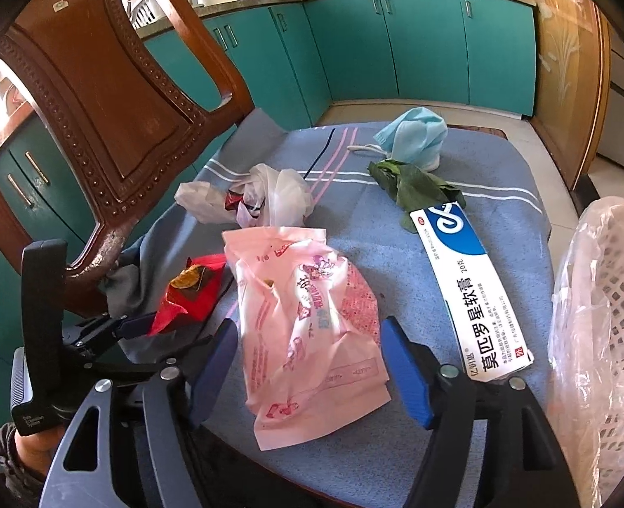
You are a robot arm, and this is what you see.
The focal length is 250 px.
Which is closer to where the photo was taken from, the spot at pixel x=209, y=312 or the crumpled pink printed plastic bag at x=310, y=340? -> crumpled pink printed plastic bag at x=310, y=340
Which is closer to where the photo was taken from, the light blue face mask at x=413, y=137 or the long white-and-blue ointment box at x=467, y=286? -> long white-and-blue ointment box
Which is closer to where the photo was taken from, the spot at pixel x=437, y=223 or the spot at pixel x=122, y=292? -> spot at pixel x=437, y=223
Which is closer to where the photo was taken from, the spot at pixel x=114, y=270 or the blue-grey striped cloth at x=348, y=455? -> blue-grey striped cloth at x=348, y=455
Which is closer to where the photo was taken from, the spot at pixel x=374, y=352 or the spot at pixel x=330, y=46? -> spot at pixel x=374, y=352
